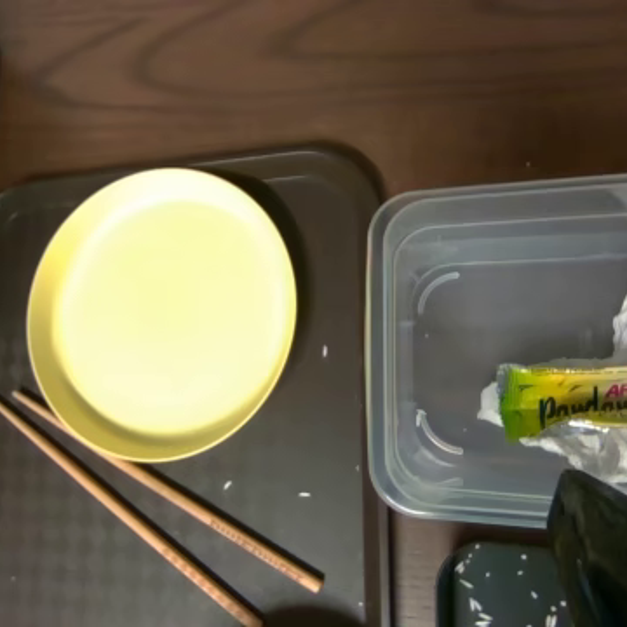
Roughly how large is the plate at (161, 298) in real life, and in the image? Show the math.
Actual size: about 18.7 cm
Edge pixels: (161, 169), (161, 460)
Size in pixels = 460 - 169 = 291 px
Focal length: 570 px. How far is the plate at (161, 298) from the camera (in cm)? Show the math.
Distance from the camera = focal length * actual size / size in pixels = 570 * 18.7 / 291 = 36.6 cm
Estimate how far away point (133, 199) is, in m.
0.383
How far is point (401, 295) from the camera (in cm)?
32.9
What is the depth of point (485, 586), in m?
0.295
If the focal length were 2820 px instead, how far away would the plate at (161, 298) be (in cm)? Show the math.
Distance from the camera = focal length * actual size / size in pixels = 2820 * 18.7 / 291 = 181.2 cm
